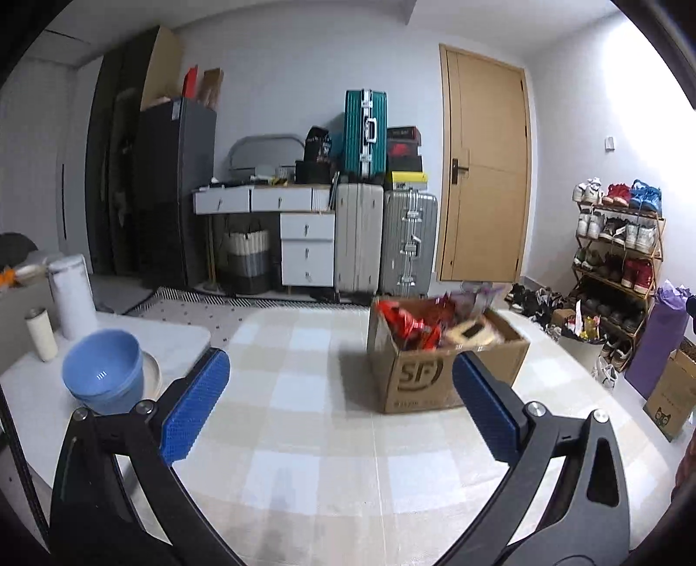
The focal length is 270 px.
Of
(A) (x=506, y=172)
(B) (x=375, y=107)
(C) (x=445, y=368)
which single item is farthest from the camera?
(A) (x=506, y=172)

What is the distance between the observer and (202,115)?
1.766m

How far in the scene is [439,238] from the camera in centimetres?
238.7

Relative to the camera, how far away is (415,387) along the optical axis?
1.137 feet

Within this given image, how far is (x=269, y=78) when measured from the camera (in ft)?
6.599

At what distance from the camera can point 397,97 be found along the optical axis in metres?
1.997

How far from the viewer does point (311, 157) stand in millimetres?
1990

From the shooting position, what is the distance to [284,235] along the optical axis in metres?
1.992

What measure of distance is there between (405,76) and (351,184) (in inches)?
50.48

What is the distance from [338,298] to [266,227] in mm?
823

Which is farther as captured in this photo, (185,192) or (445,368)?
(185,192)

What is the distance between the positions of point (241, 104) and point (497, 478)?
293.0cm

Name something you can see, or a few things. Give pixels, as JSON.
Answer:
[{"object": "blue bowl", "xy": [104, 377]}]

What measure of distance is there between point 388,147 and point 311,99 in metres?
0.910

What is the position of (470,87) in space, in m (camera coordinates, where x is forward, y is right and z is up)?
(1.878, 1.218, 1.762)

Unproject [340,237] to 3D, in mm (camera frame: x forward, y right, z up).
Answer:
(1947, -12, 256)

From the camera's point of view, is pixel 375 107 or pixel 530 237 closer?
pixel 375 107

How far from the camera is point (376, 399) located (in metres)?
0.386
